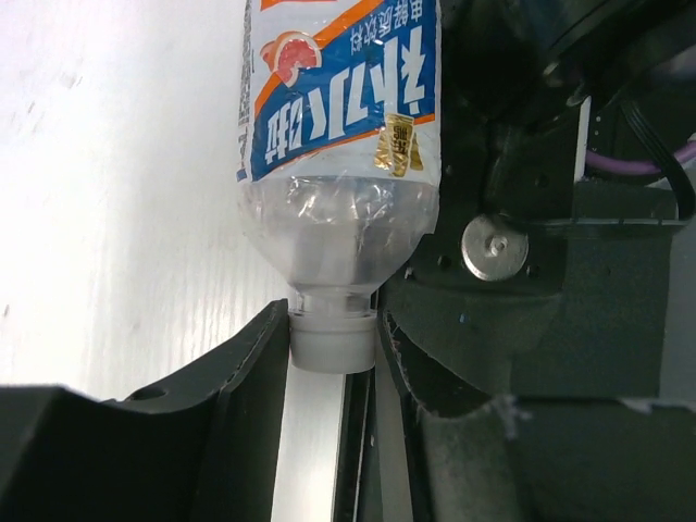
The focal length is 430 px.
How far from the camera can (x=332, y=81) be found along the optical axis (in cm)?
12.2

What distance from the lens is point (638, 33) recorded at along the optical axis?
0.09 meters

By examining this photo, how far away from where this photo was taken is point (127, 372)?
0.601ft

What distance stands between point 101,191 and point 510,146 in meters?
0.17

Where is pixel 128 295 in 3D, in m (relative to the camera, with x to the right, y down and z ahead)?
(-0.093, 0.013, 0.183)

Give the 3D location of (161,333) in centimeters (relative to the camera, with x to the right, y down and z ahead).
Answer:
(-8.0, 2.9, 18.4)

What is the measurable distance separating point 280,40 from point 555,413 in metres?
0.13

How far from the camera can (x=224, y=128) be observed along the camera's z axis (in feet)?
0.61

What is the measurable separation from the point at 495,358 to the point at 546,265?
0.05 metres

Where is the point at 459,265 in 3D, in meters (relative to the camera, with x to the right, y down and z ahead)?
(0.049, 0.000, 0.185)

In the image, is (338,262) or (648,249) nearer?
(338,262)

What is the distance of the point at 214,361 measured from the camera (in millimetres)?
94

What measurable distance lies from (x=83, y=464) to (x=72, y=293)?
7.09 inches

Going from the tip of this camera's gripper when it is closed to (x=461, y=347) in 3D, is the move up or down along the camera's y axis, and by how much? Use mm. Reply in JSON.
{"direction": "down", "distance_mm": 20}

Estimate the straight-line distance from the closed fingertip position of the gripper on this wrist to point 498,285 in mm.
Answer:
81

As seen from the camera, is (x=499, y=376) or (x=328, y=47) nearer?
(x=328, y=47)

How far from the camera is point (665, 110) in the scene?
194mm

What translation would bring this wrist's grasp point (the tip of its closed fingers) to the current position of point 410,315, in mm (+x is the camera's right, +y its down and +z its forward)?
(34, 5, 42)

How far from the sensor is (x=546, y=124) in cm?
17.9

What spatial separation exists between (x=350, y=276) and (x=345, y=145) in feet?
0.13

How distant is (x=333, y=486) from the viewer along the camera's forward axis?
0.618 ft

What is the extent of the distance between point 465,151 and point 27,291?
0.644 feet

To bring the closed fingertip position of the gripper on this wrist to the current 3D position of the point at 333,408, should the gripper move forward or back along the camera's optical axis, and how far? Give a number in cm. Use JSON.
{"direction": "forward", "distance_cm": 3.7}

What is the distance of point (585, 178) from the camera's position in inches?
7.52

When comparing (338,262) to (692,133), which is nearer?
(338,262)
